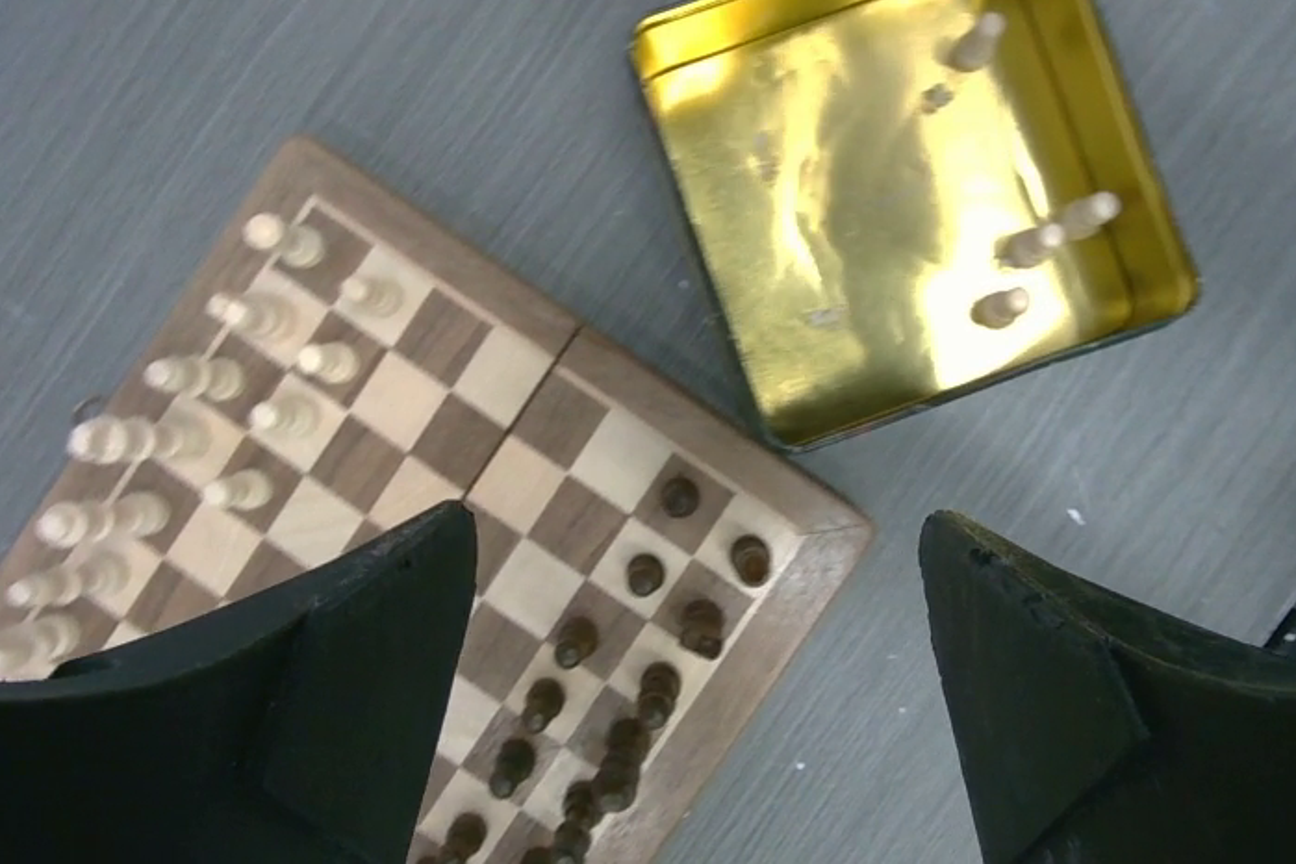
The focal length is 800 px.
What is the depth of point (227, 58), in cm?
34.9
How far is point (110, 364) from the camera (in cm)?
34.9
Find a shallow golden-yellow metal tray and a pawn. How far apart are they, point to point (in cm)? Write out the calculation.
Shallow golden-yellow metal tray: pixel (868, 160), depth ~ 34.0 cm
Pawn: pixel (279, 238), depth ~ 29.2 cm
Gap across the image ~ 23.0 cm
Depth gap = 34.0 - 29.2 = 4.8 cm
Distance = sqrt(gap across the image**2 + depth gap**2) = sqrt(23.0**2 + 4.8**2) = 23.5 cm
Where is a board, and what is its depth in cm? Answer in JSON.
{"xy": [497, 410], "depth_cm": 32.0}
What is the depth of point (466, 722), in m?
0.320
